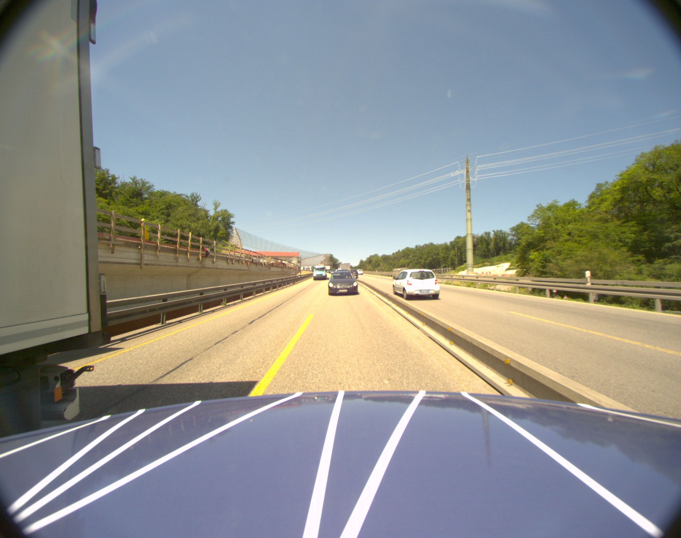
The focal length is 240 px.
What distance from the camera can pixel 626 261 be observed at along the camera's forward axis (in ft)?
140

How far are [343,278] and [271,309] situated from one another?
7.78m

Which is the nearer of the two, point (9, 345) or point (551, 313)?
point (9, 345)

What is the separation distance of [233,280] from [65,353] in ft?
84.8

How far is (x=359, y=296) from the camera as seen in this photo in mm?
14578

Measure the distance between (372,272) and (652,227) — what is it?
53423 mm

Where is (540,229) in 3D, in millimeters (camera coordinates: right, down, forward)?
(50053, -10553, 60367)

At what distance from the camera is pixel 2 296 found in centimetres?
144

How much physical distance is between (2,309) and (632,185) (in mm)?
80452

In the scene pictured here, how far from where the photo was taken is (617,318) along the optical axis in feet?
23.1

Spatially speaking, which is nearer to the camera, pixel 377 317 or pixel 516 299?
pixel 377 317

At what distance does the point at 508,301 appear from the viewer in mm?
10912

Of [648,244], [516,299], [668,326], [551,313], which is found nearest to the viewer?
[668,326]

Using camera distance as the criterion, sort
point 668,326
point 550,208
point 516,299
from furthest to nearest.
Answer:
point 550,208, point 516,299, point 668,326

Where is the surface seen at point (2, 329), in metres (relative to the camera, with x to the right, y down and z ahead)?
(-2.03, 0.35, 1.43)

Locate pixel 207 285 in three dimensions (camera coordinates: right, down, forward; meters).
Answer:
(-11.40, 1.18, 20.27)

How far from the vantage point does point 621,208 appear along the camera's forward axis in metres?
63.2

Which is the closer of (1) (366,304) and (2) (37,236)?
(2) (37,236)

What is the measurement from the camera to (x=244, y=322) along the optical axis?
8153mm

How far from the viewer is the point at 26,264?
61.3 inches

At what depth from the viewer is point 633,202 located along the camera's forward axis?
5057 centimetres

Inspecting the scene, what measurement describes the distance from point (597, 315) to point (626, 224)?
6401 centimetres

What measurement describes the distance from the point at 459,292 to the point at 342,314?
9765 millimetres
